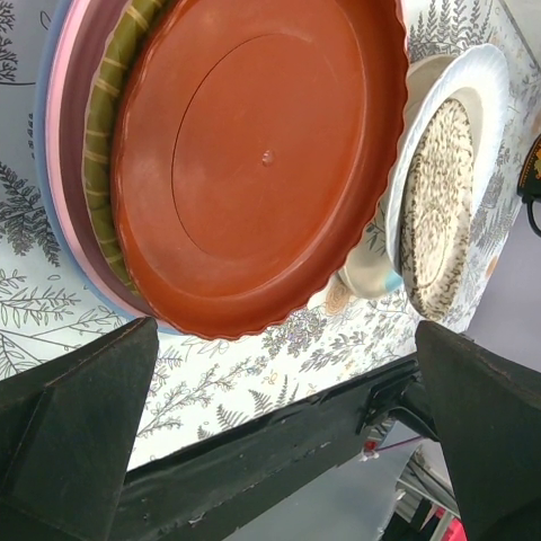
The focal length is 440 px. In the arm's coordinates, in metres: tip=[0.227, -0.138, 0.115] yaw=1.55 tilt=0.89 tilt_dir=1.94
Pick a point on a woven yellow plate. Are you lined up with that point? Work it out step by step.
Woven yellow plate: pixel (107, 85)
Spot straight below the gripper: (165, 258)
Error right in the picture ≈ -0.014 m
Error up in the picture ≈ 0.072 m
Picture right, in the arm's axes = (cos(yaw), sin(yaw)) = (cos(1.55), sin(1.55)) = (0.021, 1.000)
Picture up, in the arm's axes = (-sin(yaw), cos(yaw)) = (-1.000, 0.021)
Move = error right * picture right + error up * picture up = -0.014 * (0.021, 1.000) + 0.072 * (-1.000, 0.021) = (-0.072, -0.012) m
Goal = tip + move = (0.227, -0.138) + (-0.072, -0.012) = (0.155, -0.150) m
Length of the move = sqrt((-0.072)^2 + (-0.012)^2) = 0.073 m
Lined up (within 0.02 m)? 0.073 >= 0.02, so no
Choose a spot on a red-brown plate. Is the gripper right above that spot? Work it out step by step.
Red-brown plate: pixel (259, 129)
Spot straight below the gripper: (165, 258)
Error right in the picture ≈ 0.055 m
Error up in the picture ≈ 0.044 m
Picture right, in the arm's axes = (cos(yaw), sin(yaw)) = (cos(1.55), sin(1.55)) = (0.021, 1.000)
Picture up, in the arm's axes = (-sin(yaw), cos(yaw)) = (-1.000, 0.021)
Move = error right * picture right + error up * picture up = 0.055 * (0.021, 1.000) + 0.044 * (-1.000, 0.021) = (-0.043, 0.056) m
Goal = tip + move = (0.227, -0.138) + (-0.043, 0.056) = (0.184, -0.082) m
Length of the move = sqrt((-0.043)^2 + 0.056^2) = 0.071 m
Lined up (within 0.02 m)? 0.071 >= 0.02, so no
